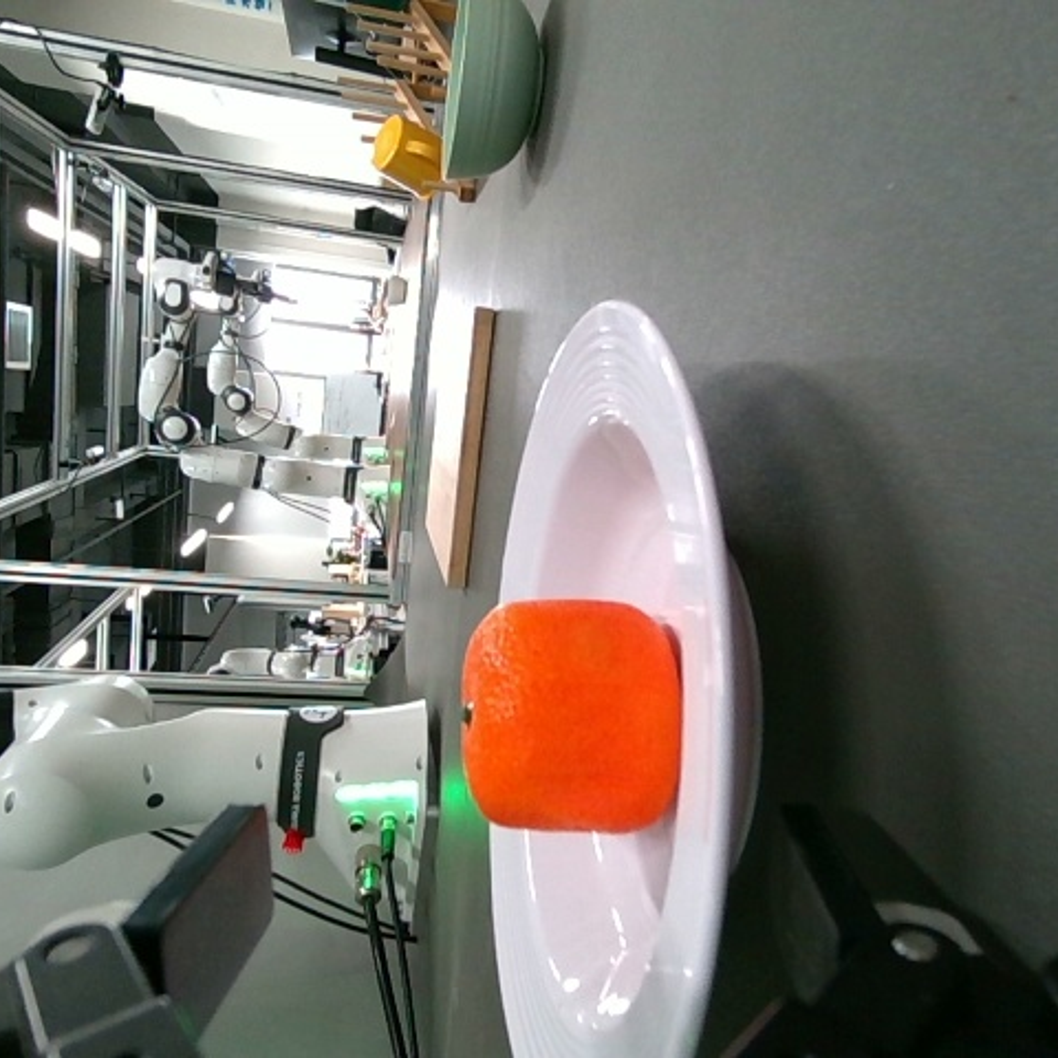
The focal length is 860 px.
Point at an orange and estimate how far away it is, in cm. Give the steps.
Location: (569, 693)
Opposite edges: (571, 600), (571, 829)
Span in pixels = 829 - 600 = 229 px
Physical span ≈ 6.0 cm
Depth = focal length × physical span / span in pixels = 860 × 6.0 / 229 = 22.5 cm
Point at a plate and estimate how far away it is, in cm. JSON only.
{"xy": [605, 915], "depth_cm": 24.5}
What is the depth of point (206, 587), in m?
2.066
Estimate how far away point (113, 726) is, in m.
0.812
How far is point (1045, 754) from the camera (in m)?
0.118
